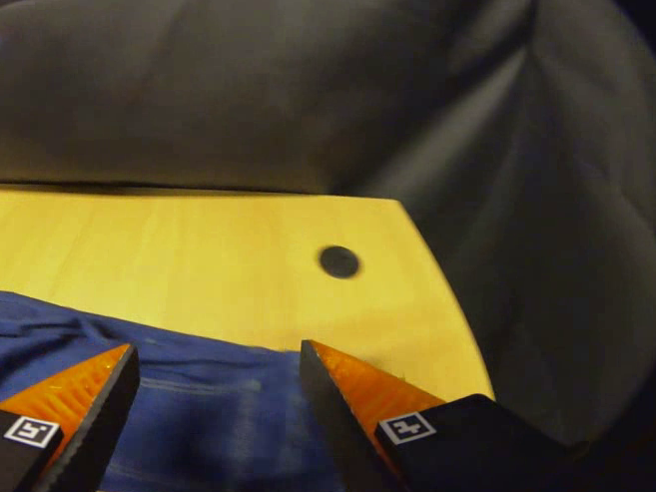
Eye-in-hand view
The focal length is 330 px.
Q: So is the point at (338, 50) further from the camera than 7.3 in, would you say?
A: yes
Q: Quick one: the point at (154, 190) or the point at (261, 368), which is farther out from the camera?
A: the point at (154, 190)
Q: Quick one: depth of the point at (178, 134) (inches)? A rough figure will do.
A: around 13 in
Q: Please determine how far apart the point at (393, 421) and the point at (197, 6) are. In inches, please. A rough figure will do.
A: around 15 in
